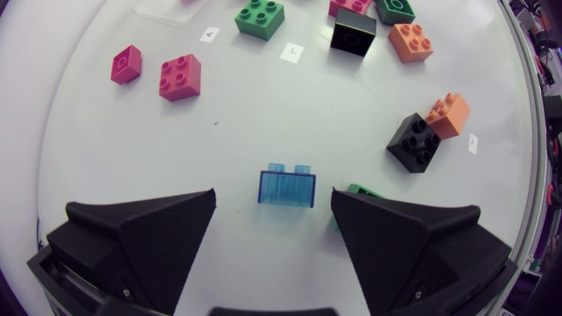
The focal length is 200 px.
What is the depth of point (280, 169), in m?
0.117
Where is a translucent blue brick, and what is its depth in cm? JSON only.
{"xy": [287, 186], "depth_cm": 10.8}
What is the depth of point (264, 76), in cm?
15.3
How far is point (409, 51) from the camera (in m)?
0.124
